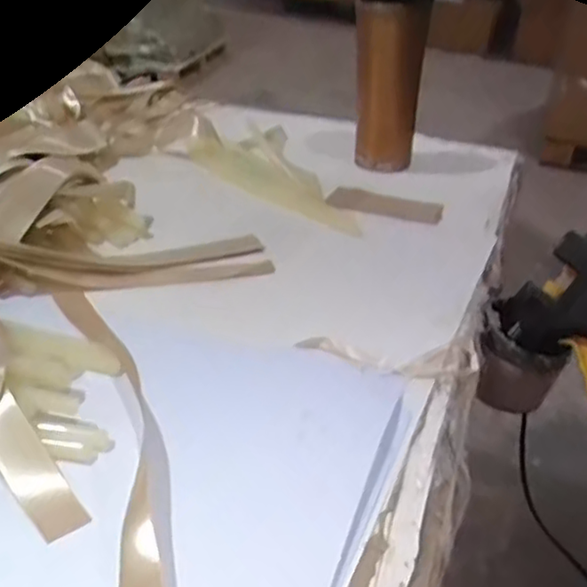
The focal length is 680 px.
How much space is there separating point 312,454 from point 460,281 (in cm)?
23.4

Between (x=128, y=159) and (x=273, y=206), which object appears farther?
(x=128, y=159)

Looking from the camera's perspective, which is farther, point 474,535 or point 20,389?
point 474,535

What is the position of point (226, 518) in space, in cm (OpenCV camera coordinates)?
(-3.6, 12.2, 36.4)

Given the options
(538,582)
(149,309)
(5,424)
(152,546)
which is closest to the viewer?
(152,546)

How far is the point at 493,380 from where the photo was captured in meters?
0.551

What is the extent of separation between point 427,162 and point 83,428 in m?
0.633

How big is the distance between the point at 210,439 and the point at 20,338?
0.153 m

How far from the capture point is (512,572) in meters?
1.090

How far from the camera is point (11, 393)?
39.5cm

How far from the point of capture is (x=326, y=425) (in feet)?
1.337

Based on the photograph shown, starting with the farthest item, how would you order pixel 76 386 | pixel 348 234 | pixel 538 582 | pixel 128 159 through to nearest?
1. pixel 538 582
2. pixel 128 159
3. pixel 348 234
4. pixel 76 386

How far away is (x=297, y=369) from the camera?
0.453 meters

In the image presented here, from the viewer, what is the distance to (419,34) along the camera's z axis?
72.7 cm

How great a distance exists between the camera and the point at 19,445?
1.248 feet

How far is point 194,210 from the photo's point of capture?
0.733 metres

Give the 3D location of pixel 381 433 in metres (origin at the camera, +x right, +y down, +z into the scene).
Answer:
(0.052, 0.083, 0.395)

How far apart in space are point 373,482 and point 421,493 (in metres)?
0.029

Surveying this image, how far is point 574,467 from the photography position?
134.2 centimetres

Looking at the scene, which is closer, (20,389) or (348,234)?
(20,389)

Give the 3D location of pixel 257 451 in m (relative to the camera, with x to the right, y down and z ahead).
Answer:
(-0.021, 0.093, 0.398)

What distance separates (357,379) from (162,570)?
182mm

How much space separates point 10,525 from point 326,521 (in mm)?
162
